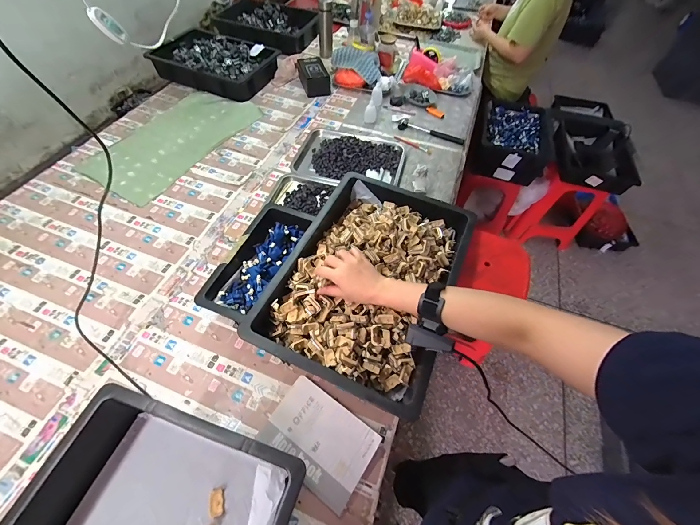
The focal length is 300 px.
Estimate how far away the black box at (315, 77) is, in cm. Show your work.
Edge pixels: (313, 57), (313, 97)
Actual size: about 17.3 cm
Size in the image = 97 - 57 = 40 px
Distance from the camera = focal length * actual size / size in the image = 300 * 17.3 / 40 = 129.8 cm
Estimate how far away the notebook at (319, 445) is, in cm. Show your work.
Edge pixels: (274, 410), (361, 478)
Actual size: about 20.8 cm
Size in the image = sqrt((361 - 274)^2 + (478 - 410)^2) = 110 px
Distance from the camera = focal length * actual size / size in the image = 300 * 20.8 / 110 = 56.7 cm
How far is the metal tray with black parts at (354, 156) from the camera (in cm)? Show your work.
Edge pixels: (298, 151), (403, 164)
Actual size: about 36.6 cm
Size in the image = sqrt((403 - 298)^2 + (164 - 151)^2) = 106 px
Distance from the camera = focal length * actual size / size in the image = 300 * 36.6 / 106 = 103.6 cm
